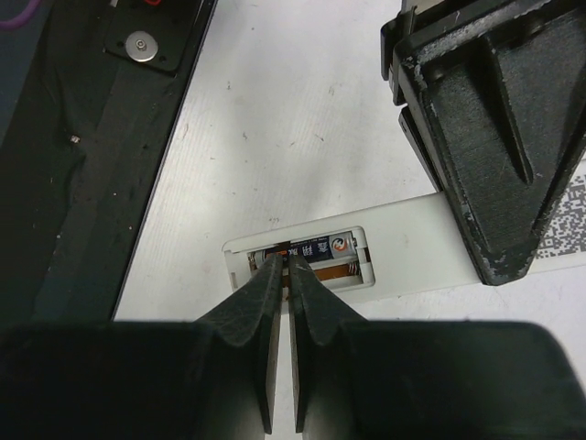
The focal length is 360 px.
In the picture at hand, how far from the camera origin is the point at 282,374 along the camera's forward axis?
0.356 meters

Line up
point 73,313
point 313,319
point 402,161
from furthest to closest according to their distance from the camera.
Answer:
point 402,161 > point 73,313 > point 313,319

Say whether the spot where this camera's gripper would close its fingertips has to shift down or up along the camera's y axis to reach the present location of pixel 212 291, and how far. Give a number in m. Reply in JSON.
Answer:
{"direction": "down", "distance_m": 0.052}

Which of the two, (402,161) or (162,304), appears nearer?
(162,304)

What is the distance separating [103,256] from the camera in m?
0.331

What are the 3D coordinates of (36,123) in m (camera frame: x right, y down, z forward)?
(-0.233, -0.087, 0.326)

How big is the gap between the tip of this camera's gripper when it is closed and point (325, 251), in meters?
0.019

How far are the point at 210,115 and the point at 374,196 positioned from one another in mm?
187

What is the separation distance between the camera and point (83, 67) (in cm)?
33.5

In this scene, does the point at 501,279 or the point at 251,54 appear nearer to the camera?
the point at 501,279

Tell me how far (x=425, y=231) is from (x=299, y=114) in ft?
0.847

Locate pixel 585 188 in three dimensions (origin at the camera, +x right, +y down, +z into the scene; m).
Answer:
(0.108, -0.011, 0.130)

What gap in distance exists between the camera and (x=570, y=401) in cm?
3.0

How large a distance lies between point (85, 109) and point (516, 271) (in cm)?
36.3

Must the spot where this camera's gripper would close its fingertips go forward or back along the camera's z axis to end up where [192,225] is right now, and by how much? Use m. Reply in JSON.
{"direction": "forward", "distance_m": 0.199}

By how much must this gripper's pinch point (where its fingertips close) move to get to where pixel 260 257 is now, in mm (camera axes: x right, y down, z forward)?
(-11, -1, 17)

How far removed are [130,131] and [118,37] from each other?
0.294 feet

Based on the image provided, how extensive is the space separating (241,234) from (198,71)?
0.166 m

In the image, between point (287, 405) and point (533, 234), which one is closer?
point (533, 234)

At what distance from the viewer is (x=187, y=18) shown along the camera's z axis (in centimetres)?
35.0

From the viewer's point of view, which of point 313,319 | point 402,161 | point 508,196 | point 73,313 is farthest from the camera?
point 402,161

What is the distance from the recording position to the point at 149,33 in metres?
0.342

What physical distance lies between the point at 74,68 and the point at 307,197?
25.2 cm

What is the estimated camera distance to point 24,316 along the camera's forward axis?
12.45 inches

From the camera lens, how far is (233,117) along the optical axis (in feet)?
1.181

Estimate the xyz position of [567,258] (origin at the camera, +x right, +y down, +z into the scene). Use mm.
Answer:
(101, 15, 130)

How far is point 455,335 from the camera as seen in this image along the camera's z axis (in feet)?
0.109
